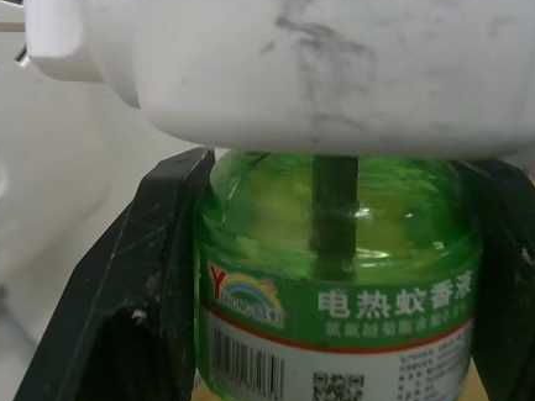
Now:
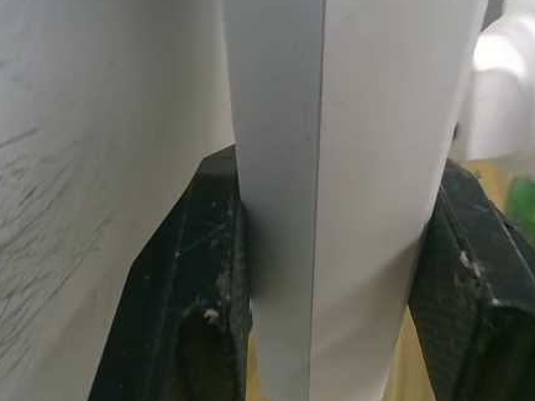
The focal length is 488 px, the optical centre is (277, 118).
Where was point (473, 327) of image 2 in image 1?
on the gripper
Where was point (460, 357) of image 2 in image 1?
on the gripper
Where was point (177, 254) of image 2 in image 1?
on the gripper
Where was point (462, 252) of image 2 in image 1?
on the gripper
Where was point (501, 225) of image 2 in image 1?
on the gripper
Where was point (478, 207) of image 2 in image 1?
on the gripper
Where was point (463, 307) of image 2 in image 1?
on the gripper
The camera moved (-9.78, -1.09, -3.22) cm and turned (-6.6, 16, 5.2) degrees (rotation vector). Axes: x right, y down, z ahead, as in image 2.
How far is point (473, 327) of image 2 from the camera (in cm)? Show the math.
Match in image 1: it moves with the camera, so can't triangulate
Depth ~ 6.0 cm
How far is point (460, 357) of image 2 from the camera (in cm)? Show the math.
Match in image 1: it moves with the camera, so can't triangulate
Depth ~ 6.3 cm
